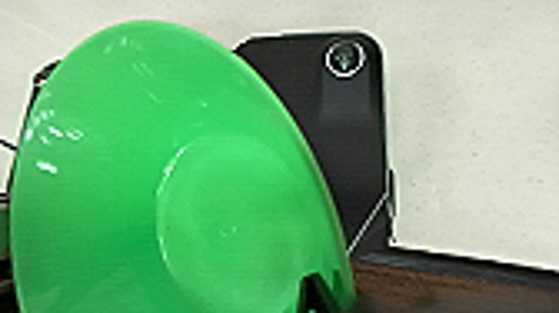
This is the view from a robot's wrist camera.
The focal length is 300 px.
Tell me how much more distant pixel (x=251, y=61) is than pixel (x=371, y=184).
[A] 15.0 centimeters [B] 8.6 centimeters
Answer:
[B]
I want to know how far pixel (x=84, y=234) is from pixel (x=181, y=258).
[A] 5.6 centimeters [B] 11.6 centimeters
Answer:
[A]
What depth would a depth sensor at the camera report for pixel (x=181, y=258)?
[A] 4.4 centimeters [B] 8.8 centimeters [C] 17.6 centimeters [D] 2.2 centimeters
Answer:
[C]
Give the depth of pixel (x=84, y=234) relative to the camera.
[A] 17.2 centimeters [B] 12.0 centimeters
Answer:
[A]
Depth of pixel (x=377, y=78) from the viewer?
[A] 43.6 centimeters [B] 82.9 centimeters
Answer:
[A]
How far away does pixel (x=344, y=64) sit from the point where this was shot?
[A] 191.1 centimeters [B] 395.8 centimeters [C] 44.5 centimeters [D] 92.2 centimeters
Answer:
[C]
How far into the scene is pixel (x=324, y=48), counting from the camera?
[A] 221.5 centimeters [B] 101.3 centimeters [C] 46.3 centimeters
Answer:
[C]
